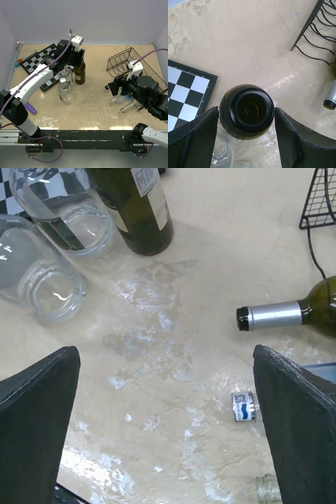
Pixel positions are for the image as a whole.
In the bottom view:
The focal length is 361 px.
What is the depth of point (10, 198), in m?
0.577
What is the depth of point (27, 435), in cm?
10.8
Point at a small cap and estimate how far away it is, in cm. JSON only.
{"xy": [244, 405], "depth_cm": 37.0}
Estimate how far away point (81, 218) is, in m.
0.453
